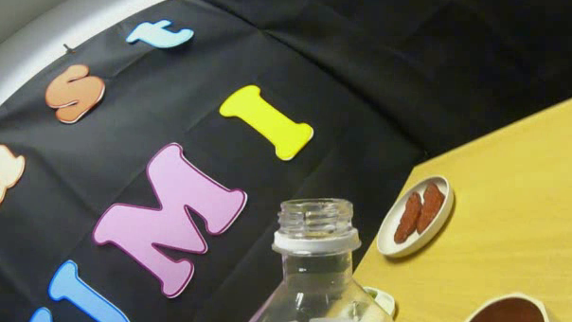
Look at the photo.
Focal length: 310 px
Query: How big is the depth gap between point (202, 161) and the small white dish at (415, 216)? Use m. Tell me briefly.
Result: by 0.188 meters
Query: Is point (347, 191) less than 2 meters away from where the picture was taken? (Y/N)
Result: Y
Query: Estimate the camera's range to point (340, 288). Use m. Tell me briefly.
Result: About 0.102 meters from the camera.
Query: Need depth of point (229, 237) from the camera. Use m. Tell me briefly.
Result: 0.731 meters, roughly.
Query: Quick one: depth of point (448, 113)? Use m. Tell me briefly.
Result: Estimated at 0.965 meters.
Query: Find the depth of point (420, 276). Use m. Tell me briefly.
Result: Close to 0.473 meters.
Query: How far away does point (519, 158) sit from the point where this was shot? Use m. Tell me briefly.
Result: Roughly 0.483 meters.
